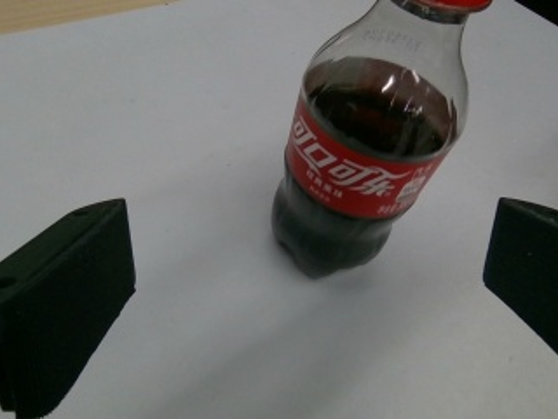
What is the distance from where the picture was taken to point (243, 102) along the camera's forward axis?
0.904ft

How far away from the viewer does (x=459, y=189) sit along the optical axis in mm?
258

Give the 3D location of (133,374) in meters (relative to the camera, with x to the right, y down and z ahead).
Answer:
(-0.063, 0.072, 0.165)

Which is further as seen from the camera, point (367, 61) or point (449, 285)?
point (449, 285)

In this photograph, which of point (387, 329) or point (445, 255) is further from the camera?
point (445, 255)

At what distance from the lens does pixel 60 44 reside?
28.3cm

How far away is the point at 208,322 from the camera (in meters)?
0.18

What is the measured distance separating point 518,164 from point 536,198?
3.1 cm

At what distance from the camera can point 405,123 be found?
0.437 feet

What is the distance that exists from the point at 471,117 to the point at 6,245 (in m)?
0.33

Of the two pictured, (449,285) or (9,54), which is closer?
(449,285)

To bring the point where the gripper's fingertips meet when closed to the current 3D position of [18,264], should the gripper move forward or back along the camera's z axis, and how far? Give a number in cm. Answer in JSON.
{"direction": "back", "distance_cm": 4.9}

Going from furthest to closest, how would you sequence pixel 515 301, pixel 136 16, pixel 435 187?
pixel 136 16 > pixel 435 187 > pixel 515 301

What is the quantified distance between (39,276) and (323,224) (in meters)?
0.12

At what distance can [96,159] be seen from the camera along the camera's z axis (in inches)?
8.93

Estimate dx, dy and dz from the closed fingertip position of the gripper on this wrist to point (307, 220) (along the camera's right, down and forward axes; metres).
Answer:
(0.002, -0.002, 0.060)

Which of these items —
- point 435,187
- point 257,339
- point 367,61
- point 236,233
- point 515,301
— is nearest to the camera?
point 515,301

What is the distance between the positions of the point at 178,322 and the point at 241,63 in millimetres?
209

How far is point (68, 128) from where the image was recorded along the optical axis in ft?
0.78

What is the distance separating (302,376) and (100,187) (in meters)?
0.15

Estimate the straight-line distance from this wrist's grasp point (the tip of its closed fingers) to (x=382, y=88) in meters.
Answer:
0.06

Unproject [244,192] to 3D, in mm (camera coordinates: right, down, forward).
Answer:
(-20, -10, 229)

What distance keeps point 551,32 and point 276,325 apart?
466mm

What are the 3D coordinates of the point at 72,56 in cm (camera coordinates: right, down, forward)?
(-15.1, -11.2, 27.7)

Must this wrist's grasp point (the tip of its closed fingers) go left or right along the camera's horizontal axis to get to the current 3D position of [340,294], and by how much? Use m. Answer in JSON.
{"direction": "right", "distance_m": 0.022}

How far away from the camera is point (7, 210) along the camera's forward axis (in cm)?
20.0

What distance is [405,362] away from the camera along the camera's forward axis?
0.606ft
